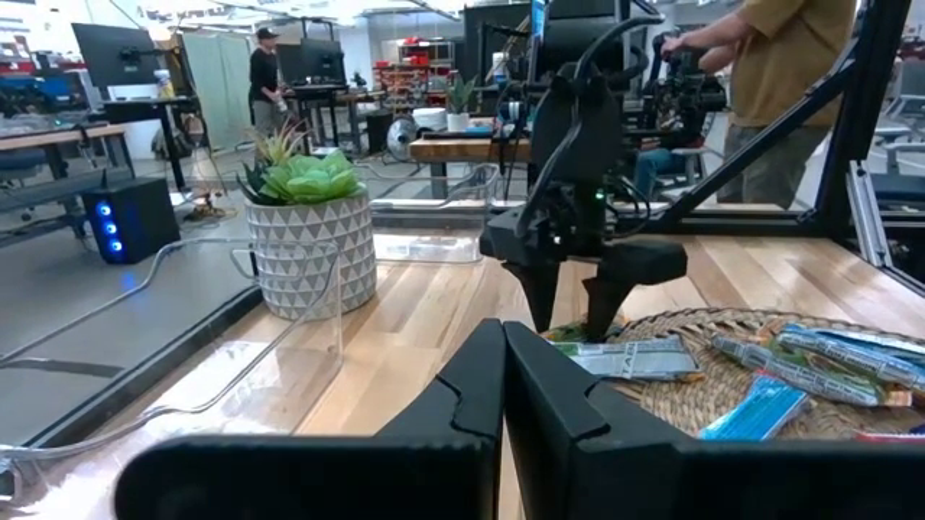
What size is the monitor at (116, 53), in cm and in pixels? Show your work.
True size ≈ 61.1 cm
Opposite edges: (82, 56), (155, 50)
Apparent size = √((155 - 82)² + (56 - 50)²) = 73 px
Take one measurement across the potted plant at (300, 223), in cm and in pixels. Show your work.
True size ≈ 12.4 cm
Opposite edges: (251, 234), (369, 208)
Apparent size = √((369 - 251)² + (234 - 208)²) = 121 px
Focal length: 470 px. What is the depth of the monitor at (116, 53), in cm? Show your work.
Distance = focal length × true size / apparent size = 470 × 61.1 / 73 = 393.4 cm
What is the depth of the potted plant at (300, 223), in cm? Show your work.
Distance = focal length × true size / apparent size = 470 × 12.4 / 121 = 48.2 cm
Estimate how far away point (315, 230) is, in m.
0.471
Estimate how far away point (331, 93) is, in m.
4.938
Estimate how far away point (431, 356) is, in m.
0.436
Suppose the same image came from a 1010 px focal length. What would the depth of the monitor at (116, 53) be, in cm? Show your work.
Distance = focal length × true size / apparent size = 1010 × 61.1 / 73 = 845.4 cm
